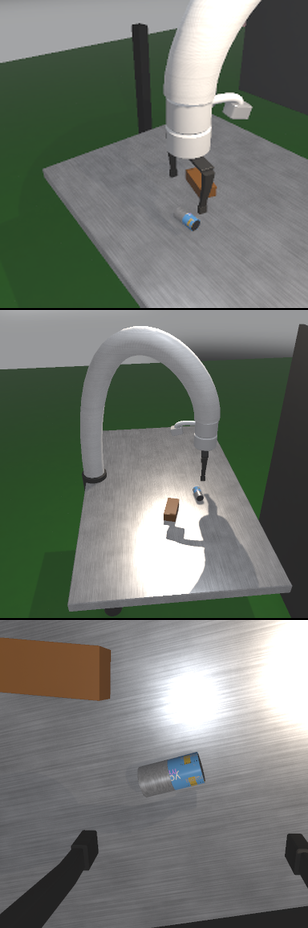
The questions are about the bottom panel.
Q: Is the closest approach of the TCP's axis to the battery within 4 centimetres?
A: yes
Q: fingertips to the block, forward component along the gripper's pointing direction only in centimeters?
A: 7 centimetres
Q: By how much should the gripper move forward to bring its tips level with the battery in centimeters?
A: 7 centimetres
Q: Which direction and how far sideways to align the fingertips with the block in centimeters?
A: left by 10 centimetres
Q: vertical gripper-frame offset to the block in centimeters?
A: up by 9 centimetres
